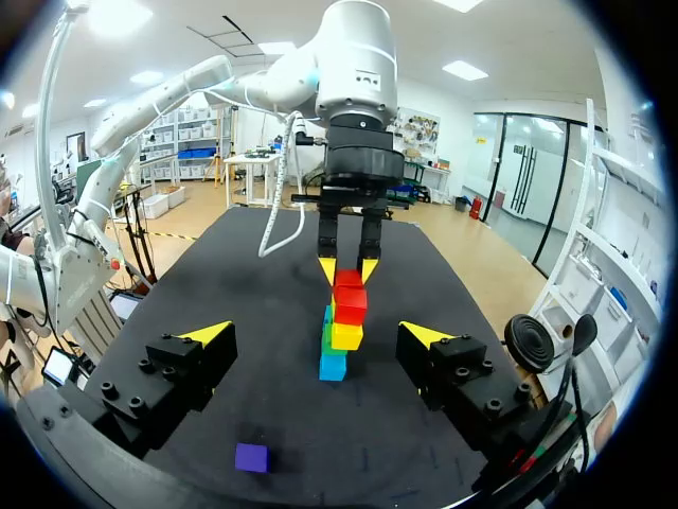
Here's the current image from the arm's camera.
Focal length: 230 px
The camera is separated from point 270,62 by 9.9 feet.
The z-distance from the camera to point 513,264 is 7.2 feet.
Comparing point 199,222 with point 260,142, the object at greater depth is point 260,142.
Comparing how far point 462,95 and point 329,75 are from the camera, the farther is point 462,95.
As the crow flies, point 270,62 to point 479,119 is 14.4 feet.
